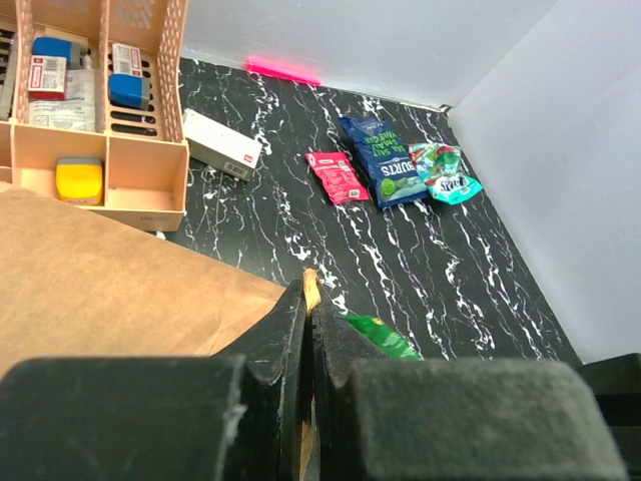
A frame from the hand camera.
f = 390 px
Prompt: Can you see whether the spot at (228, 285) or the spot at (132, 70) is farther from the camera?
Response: The spot at (132, 70)

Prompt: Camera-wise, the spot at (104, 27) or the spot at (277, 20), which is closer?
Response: The spot at (104, 27)

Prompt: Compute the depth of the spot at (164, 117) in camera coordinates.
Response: 0.535m

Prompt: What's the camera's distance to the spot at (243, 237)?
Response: 0.526m

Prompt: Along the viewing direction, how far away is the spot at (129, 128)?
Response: 0.527m

